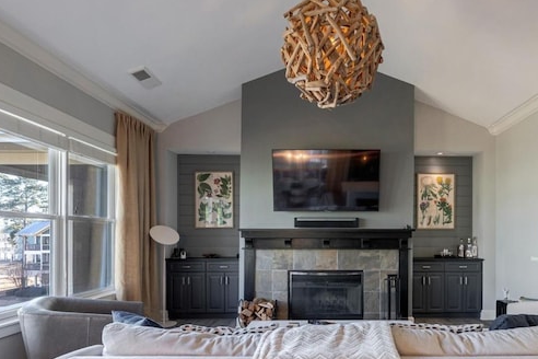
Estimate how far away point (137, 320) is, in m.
2.072
